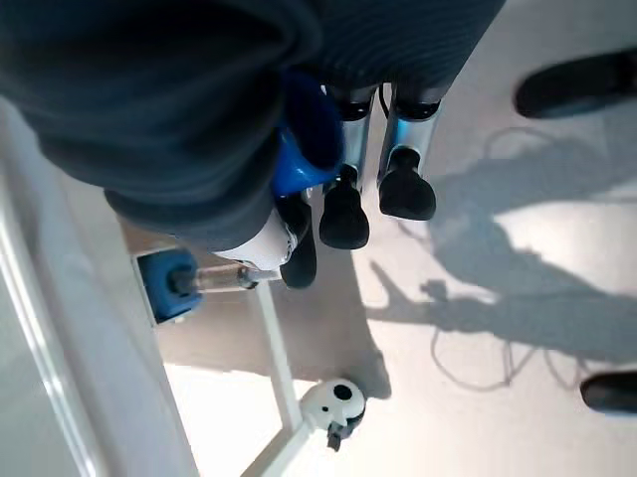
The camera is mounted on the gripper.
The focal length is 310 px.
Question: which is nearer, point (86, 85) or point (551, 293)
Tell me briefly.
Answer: Point (86, 85), by the look of it.

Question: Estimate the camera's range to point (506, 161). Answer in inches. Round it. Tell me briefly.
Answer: It's about 19 in away.

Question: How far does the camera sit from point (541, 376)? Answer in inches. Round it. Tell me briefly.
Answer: 21 in or so.

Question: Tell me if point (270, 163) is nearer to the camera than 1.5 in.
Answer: no

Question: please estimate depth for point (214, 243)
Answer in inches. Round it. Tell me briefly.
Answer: Its depth is about 4 in.

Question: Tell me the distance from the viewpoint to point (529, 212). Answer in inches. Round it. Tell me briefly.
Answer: Estimated at 19 in.

